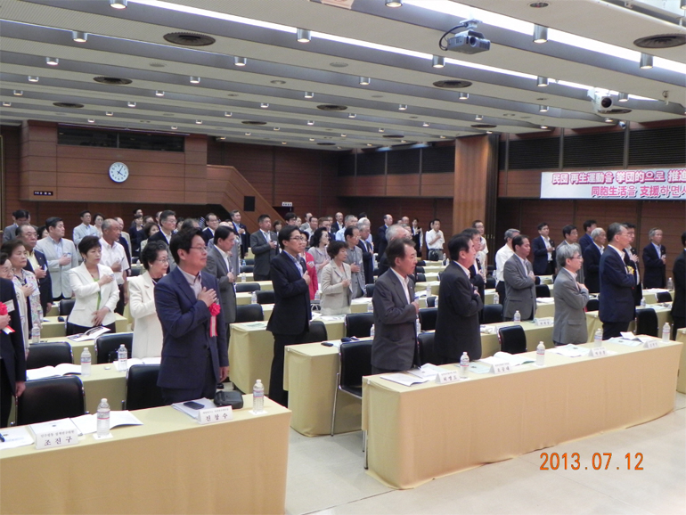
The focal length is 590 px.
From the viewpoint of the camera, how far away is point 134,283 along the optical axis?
4.05m

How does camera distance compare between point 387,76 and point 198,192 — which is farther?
point 198,192

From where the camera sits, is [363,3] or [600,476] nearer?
[600,476]

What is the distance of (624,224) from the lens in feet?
19.4

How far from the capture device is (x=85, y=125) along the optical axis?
571 inches

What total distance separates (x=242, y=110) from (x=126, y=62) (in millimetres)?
3901

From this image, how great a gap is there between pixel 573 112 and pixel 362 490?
9.87m

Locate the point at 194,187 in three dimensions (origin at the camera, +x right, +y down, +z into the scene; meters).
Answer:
(-4.08, -1.92, 16.11)

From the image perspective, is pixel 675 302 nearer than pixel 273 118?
Yes

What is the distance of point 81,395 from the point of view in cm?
326

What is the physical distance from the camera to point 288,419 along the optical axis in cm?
309

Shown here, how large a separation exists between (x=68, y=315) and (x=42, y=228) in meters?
3.28

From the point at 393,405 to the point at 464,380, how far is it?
1.75ft

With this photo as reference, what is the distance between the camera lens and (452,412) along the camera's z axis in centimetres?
371

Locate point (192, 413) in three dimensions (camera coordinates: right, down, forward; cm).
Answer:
(-76, 79, 296)

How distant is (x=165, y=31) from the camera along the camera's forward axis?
614 centimetres

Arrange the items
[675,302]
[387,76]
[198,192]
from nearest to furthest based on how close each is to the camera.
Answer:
[675,302] → [387,76] → [198,192]

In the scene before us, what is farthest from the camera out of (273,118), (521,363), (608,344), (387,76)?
(273,118)

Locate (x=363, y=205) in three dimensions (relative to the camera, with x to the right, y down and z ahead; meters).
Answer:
(0.69, -1.79, 20.09)

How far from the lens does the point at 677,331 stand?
5.94 meters

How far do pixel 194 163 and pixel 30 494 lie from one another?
14403mm

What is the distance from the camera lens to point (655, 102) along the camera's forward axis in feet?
33.0

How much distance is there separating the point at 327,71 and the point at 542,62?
121 inches
